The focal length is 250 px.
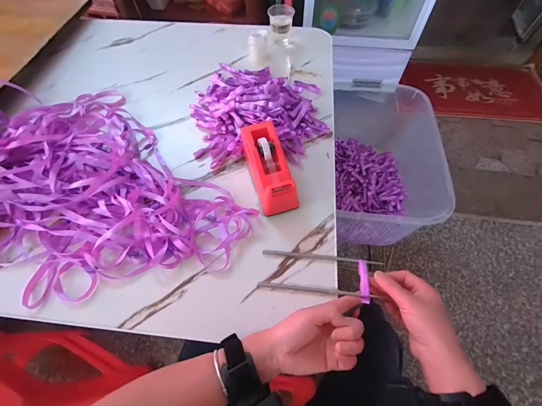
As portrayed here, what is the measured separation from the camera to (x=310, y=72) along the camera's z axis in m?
0.607

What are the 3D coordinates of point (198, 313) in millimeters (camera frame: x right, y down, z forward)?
(-102, 155, 349)

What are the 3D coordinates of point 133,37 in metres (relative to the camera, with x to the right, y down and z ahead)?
(-0.389, -0.470, 0.708)

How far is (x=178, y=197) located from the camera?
1.368 ft

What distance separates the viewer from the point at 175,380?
0.874 feet

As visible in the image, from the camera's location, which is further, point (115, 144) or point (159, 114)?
point (159, 114)

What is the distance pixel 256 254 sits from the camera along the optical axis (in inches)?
15.18

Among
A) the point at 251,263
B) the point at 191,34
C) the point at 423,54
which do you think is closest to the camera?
the point at 251,263

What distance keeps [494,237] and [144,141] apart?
1524 mm

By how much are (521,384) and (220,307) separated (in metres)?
1.226

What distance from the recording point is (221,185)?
0.457 metres

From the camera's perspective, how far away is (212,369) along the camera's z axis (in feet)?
0.910

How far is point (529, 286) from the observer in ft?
3.566

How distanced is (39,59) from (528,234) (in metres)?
1.990

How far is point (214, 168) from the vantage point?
472 millimetres

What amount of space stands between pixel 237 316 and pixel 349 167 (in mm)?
657

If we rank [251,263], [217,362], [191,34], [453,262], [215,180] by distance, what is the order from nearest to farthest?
[217,362], [251,263], [215,180], [191,34], [453,262]

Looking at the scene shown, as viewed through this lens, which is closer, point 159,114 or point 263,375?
point 263,375

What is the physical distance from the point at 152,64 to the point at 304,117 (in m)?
0.454

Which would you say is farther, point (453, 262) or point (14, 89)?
point (453, 262)

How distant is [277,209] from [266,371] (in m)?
0.215

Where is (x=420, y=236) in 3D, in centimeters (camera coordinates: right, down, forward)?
(71.0, 16.2, 119.2)

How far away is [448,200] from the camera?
59.9cm
